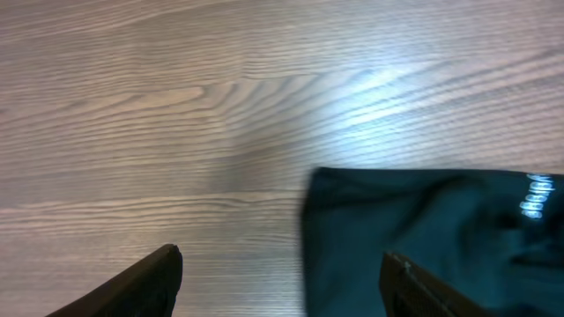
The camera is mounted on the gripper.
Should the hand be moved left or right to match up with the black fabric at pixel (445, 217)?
right

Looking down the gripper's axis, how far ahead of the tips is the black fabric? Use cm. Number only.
16.8

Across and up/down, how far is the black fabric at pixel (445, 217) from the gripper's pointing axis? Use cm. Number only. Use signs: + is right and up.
(16.9, -11.1)

